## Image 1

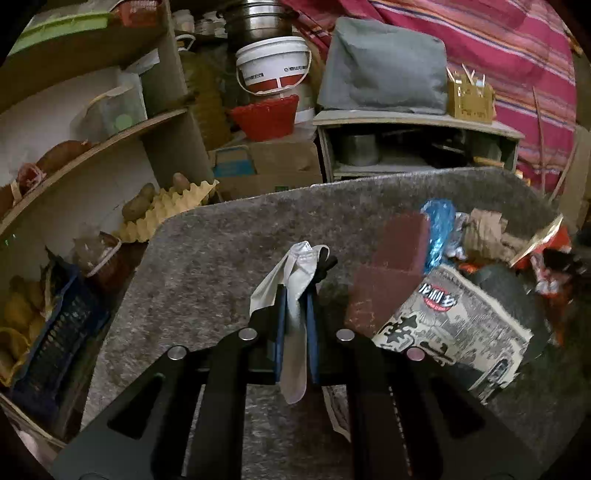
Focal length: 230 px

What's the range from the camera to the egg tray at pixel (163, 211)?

The depth is 592 millimeters.

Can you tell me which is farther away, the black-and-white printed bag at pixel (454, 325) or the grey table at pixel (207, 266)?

The grey table, by depth.

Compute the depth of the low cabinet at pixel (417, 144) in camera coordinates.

Around 749 millimeters.

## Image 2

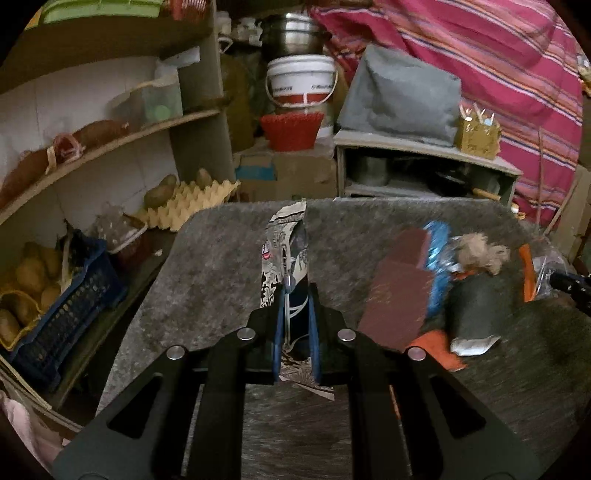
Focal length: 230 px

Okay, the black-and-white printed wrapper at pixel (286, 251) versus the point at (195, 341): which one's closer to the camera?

The black-and-white printed wrapper at pixel (286, 251) is in front.

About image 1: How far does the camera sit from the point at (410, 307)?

The camera is 122 millimeters from the point at (410, 307).

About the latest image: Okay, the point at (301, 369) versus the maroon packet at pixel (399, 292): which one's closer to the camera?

The point at (301, 369), by the look of it.

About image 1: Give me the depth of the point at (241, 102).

The depth is 833 millimeters.

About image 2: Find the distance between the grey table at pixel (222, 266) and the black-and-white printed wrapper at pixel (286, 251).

They're about 219 millimeters apart.

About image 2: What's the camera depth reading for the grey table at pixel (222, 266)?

311 millimeters from the camera.

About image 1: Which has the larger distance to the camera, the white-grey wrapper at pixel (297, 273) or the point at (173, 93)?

The farther one is the point at (173, 93).

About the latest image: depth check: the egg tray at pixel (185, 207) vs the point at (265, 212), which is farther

The egg tray at pixel (185, 207), by depth.

